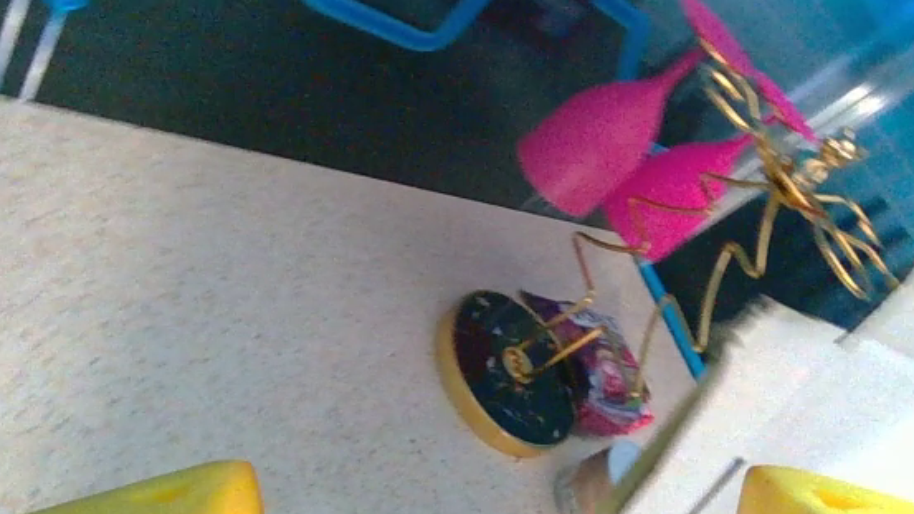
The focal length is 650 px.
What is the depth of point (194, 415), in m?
0.372
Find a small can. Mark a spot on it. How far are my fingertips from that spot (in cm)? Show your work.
Where the fingertips would meet: at (497, 499), depth ≈ 9.3 cm
Small can: at (582, 486), depth ≈ 52.7 cm
Forward = object depth - fingertip depth = 52.7 - 9.3 = 43.4 cm
Right of the fingertips ≈ 7.6 cm
Down from the fingertips ≈ 14.9 cm
Total distance = √(forward² + right² + down²) = √(43.4² + 7.6² + 14.9²) = 46.5 cm
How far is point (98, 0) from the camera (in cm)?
36.9
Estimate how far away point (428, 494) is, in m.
0.456
